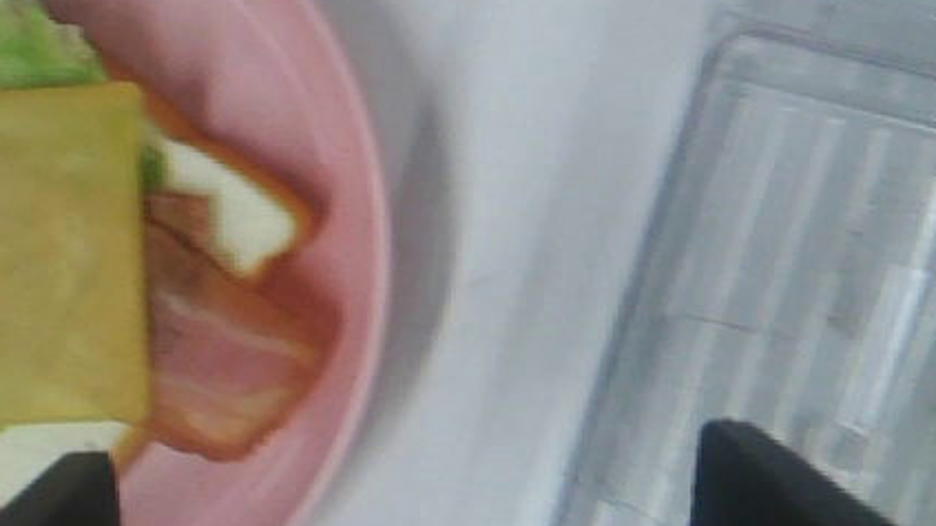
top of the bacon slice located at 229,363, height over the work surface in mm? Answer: approx. 37 mm
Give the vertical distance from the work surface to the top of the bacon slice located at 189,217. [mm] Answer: approx. 36 mm
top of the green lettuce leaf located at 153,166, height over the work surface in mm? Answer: approx. 32 mm
